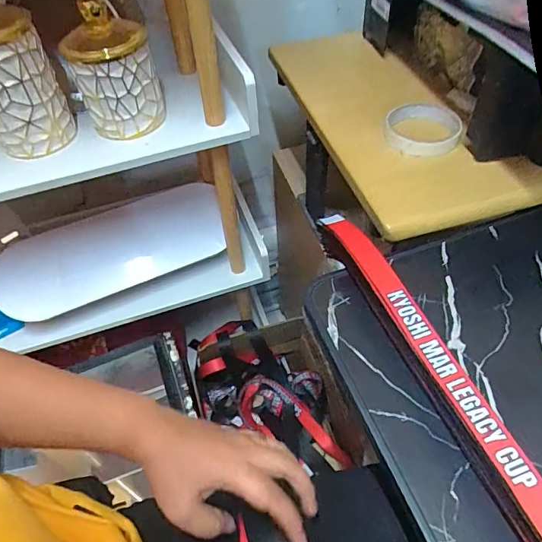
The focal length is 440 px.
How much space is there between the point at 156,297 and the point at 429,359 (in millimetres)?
539

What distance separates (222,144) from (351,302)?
0.964 ft

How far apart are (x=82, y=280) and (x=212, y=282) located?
1.122 feet

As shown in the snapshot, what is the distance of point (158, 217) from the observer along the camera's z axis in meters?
0.844

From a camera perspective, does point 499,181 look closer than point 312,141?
Yes

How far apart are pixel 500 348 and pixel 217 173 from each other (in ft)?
1.479

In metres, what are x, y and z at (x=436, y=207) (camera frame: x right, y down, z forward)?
(0.181, -0.069, 0.478)

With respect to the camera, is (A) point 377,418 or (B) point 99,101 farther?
(B) point 99,101

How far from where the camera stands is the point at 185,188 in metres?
0.820

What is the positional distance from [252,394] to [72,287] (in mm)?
460

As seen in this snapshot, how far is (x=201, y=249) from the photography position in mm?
949

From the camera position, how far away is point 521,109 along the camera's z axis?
1.599ft

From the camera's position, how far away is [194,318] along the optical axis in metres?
1.211

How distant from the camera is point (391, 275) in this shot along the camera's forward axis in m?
0.400

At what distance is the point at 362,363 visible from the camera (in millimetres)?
390

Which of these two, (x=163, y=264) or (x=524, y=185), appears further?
(x=163, y=264)

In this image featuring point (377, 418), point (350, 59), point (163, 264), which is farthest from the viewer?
point (163, 264)

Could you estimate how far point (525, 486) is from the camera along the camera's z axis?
29.2 centimetres

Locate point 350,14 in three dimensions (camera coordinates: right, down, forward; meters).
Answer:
(0.166, -0.540, 0.917)

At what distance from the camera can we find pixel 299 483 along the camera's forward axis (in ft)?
1.174

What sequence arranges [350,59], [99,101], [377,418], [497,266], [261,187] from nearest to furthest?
[377,418] < [497,266] < [99,101] < [350,59] < [261,187]

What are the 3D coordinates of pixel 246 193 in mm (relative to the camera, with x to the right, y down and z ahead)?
(-63, -200, 1124)

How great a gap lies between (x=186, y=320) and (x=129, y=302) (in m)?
0.437
